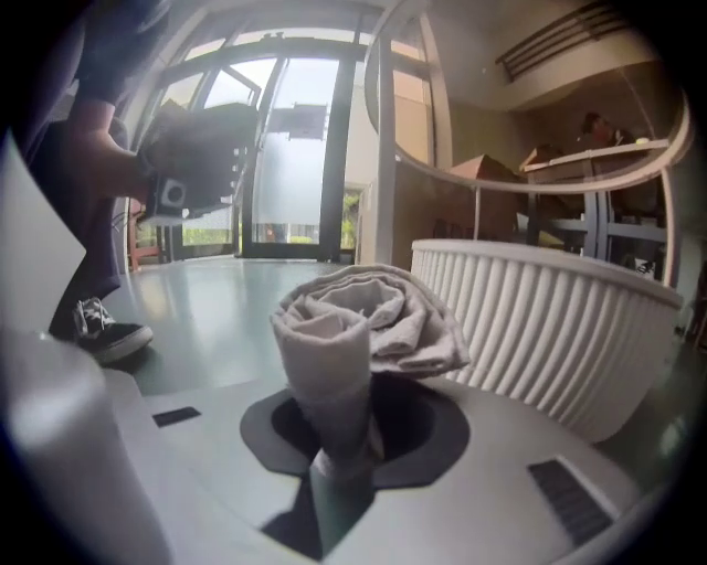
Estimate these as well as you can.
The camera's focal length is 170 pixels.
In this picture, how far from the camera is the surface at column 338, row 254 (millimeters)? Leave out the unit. 1462
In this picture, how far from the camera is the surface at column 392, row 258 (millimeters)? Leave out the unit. 536
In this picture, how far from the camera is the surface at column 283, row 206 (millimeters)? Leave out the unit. 1311
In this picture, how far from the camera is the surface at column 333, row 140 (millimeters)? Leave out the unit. 1211
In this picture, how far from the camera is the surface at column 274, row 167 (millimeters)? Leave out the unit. 1209
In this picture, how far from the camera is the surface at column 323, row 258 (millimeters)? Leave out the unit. 1453
